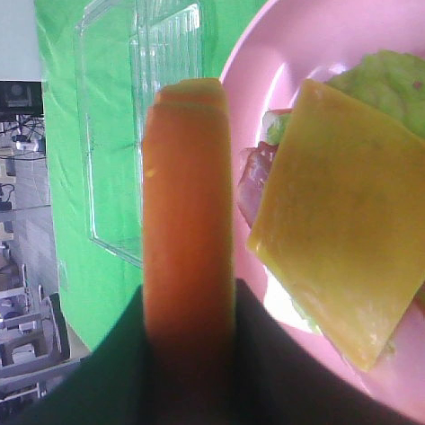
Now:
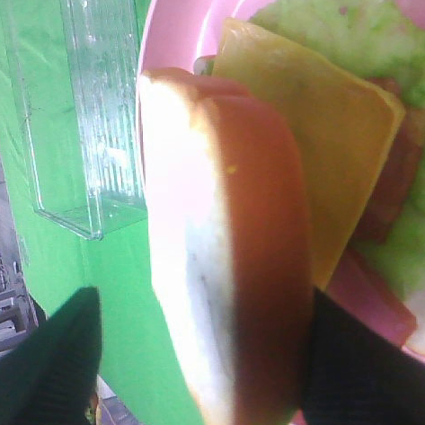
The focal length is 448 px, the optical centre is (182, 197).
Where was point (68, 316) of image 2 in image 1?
on the gripper
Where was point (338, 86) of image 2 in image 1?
[412, 151]
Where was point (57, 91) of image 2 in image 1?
[116, 128]
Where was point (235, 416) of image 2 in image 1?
out of view
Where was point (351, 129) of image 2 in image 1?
[424, 191]
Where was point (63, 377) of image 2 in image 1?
on the gripper
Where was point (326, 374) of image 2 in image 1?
on the gripper
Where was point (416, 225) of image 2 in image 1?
out of view
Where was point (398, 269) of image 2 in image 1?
out of view
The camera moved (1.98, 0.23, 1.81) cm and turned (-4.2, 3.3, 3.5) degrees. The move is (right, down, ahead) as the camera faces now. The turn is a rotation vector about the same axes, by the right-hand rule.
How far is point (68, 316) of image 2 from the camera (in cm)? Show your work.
In image 1: it moves with the camera, so can't triangulate
Estimated depth ≈ 9.8 cm
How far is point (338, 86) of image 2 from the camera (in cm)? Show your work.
In image 1: (412, 151)
Lens distortion: small
With the camera's turn undone = (412, 151) rotated by (4.2, -3.3, -3.5) degrees = (379, 106)
Shift in x = 379 − 338 = 41 px
Pixels from centre = 379 − 182 = 197 px
Depth = (focal length × move right − pixels from centre × move ahead) / shift = (448 × 1.98 − 197 × 1.81) / 41 = (887.04 − 356.57) / 41 = 530.47 / 41 = 12.9 cm
